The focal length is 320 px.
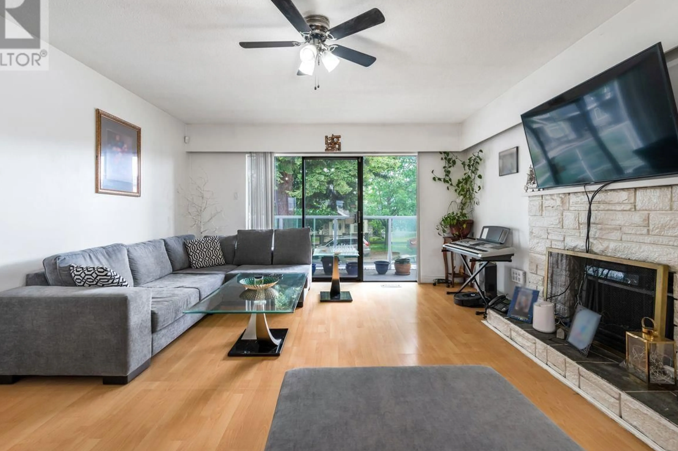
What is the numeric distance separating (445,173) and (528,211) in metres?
1.90

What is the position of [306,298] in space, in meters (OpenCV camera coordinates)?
(-0.43, 0.96, 4.24)

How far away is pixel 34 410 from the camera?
6.24 feet

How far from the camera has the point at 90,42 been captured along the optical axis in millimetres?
2526

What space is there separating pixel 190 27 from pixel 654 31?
10.0 feet

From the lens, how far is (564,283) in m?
2.76

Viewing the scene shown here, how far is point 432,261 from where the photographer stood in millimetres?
5195

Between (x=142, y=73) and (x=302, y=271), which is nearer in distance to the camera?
(x=142, y=73)

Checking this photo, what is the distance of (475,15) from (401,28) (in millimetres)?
507

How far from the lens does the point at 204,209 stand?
201 inches

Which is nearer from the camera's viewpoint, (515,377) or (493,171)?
(515,377)

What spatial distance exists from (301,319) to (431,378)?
2.32 meters

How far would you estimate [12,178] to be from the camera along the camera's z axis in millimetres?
2287

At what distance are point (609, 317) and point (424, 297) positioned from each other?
217cm

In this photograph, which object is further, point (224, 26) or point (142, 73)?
point (142, 73)

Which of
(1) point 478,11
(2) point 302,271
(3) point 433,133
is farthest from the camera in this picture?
(3) point 433,133

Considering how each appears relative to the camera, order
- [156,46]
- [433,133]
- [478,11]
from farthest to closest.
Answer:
1. [433,133]
2. [156,46]
3. [478,11]

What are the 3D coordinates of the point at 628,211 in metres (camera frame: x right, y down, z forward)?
(1.95, -0.10, 2.16)

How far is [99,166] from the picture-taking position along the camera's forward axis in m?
3.11

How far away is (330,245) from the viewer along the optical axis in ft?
17.5

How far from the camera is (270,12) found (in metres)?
2.15

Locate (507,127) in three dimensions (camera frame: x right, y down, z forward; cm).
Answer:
(194, -114, 367)

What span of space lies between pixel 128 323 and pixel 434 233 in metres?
4.26
